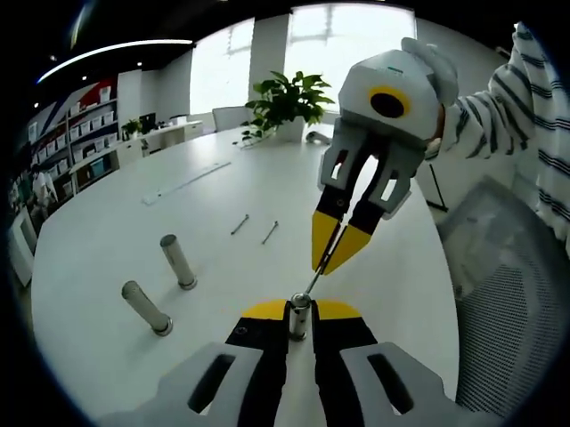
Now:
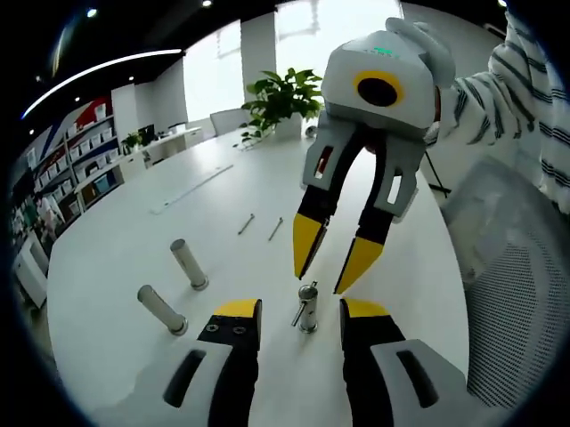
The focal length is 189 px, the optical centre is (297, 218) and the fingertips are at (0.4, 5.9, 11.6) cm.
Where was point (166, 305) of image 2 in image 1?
[151, 303]
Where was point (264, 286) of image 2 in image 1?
[256, 290]
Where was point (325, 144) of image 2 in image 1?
[341, 148]
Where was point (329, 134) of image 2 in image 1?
[344, 139]
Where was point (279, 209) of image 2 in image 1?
[275, 212]
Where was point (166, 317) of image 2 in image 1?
[150, 315]
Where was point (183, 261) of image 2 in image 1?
[172, 257]
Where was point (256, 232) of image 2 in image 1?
[249, 234]
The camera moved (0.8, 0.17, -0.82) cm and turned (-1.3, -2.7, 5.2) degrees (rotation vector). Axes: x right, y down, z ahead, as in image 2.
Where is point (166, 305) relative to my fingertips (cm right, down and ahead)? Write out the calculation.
In image 1: (151, 303)
Lens distortion: too large to triangulate
Depth ≈ 13.3 cm
Right of the camera ≈ -12.4 cm
Down from the camera ≈ 8.3 cm
From the fingertips = (right, down, depth) - fingertips = (-12.4, 8.3, 13.3) - (0.4, 5.9, 11.6) = (-12.8, 2.4, 1.7) cm
Between the fingers? no
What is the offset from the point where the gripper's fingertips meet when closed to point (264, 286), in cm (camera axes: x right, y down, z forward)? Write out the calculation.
In image 1: (256, 290)
Lens distortion: small
Without the rotation = (256, 290) rotated by (1.3, 2.7, -5.2) degrees = (272, 288)
Shift in x = 272 - 264 = 8 px, too small to triangulate
Depth ≈ 20.1 cm
Right of the camera ≈ -3.8 cm
Down from the camera ≈ 7.8 cm
From the fingertips = (right, down, depth) - fingertips = (-3.8, 7.8, 20.1) - (0.4, 5.9, 11.6) = (-4.2, 1.9, 8.5) cm
Between the fingers? no
